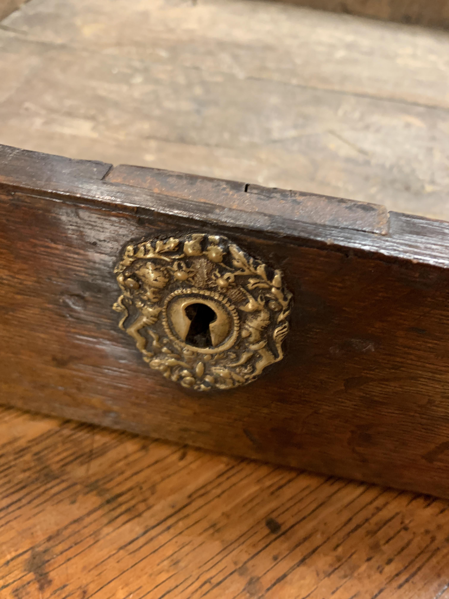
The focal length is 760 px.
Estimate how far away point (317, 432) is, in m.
0.219
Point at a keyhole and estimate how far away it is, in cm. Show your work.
Pixel: (199, 324)
Edges: (199, 347), (200, 304)
Size in pixels = sqrt((200 - 199)^2 + (347 - 304)^2) = 43 px
Physical size: about 1.1 cm
Depth = focal length * physical size / size in pixels = 760 * 1.1 / 43 = 19.4 cm
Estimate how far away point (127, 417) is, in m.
0.237
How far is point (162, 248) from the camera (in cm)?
17.3
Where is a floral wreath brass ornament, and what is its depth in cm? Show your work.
Pixel: (202, 309)
Edges: (117, 265), (282, 351)
Size in pixels = sqrt((282 - 117)^2 + (351 - 265)^2) = 186 px
Physical size: about 4.5 cm
Depth = focal length * physical size / size in pixels = 760 * 4.5 / 186 = 18.4 cm
